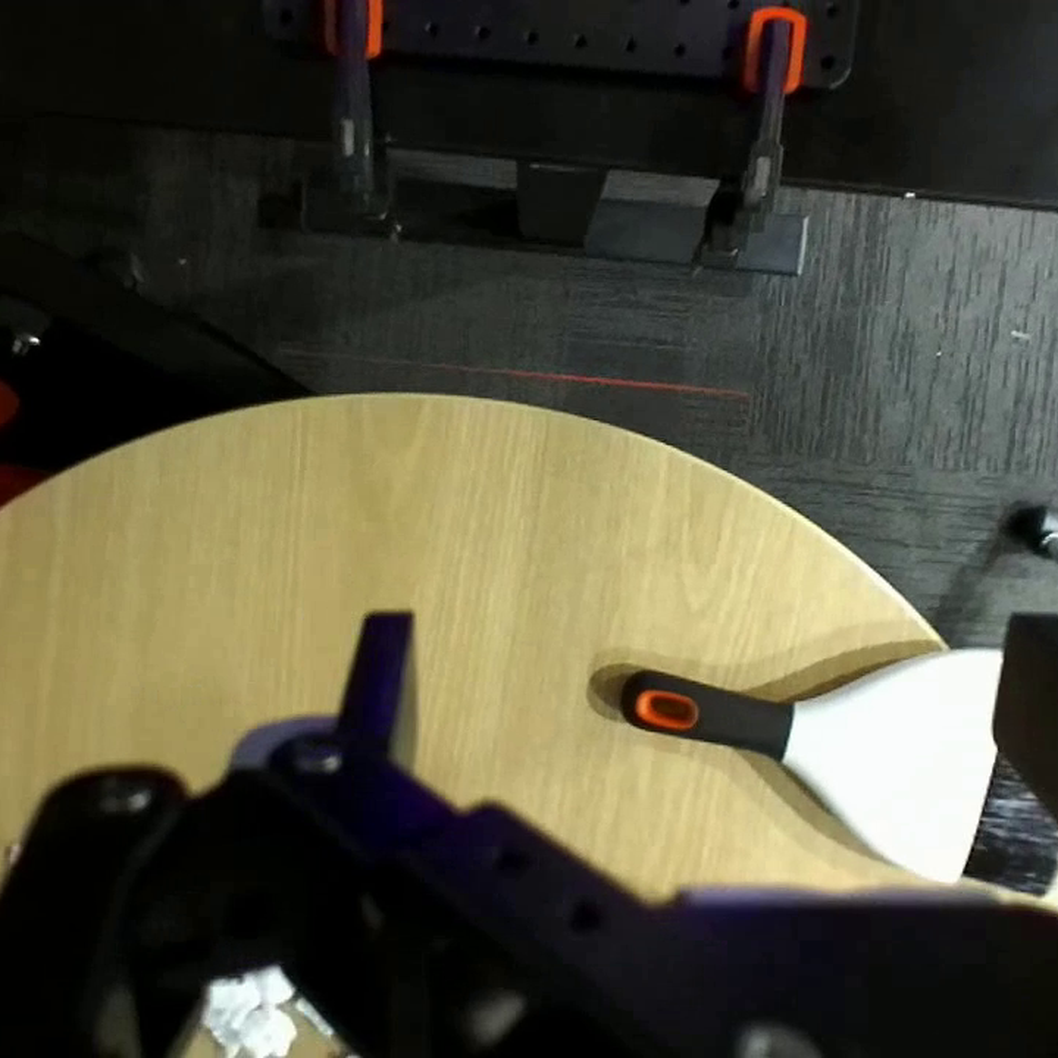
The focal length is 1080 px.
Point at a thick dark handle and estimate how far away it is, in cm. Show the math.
Location: (678, 707)
Edge pixels: (622, 693), (788, 734)
Size in the image = √((788 − 622)² + (734 − 693)²) = 171 px
Real size ≈ 10.3 cm
Depth = focal length × real size ÷ size in the image = 1080 × 10.3 ÷ 171 = 65.1 cm
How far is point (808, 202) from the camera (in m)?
1.407
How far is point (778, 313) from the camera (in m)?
1.424
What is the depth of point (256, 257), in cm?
139.0
